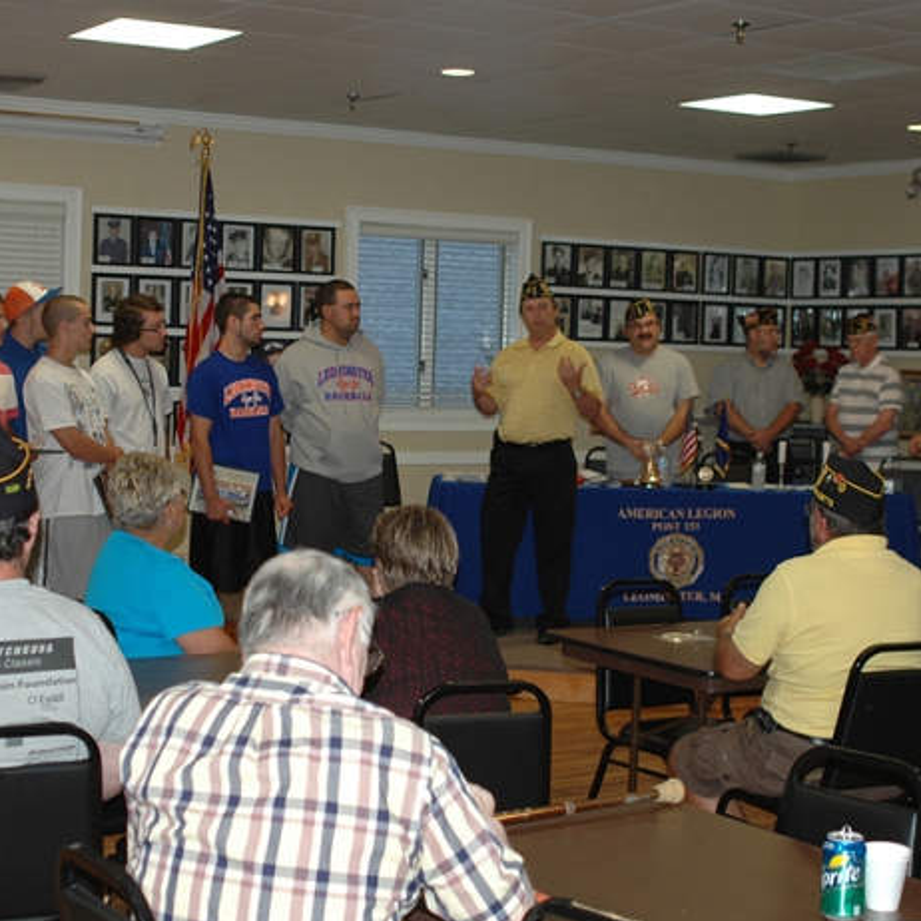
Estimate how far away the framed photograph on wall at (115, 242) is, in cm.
989.1
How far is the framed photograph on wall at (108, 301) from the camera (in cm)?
992.2
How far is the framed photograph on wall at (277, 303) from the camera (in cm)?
1046.9
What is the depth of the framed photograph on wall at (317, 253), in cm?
1051.6
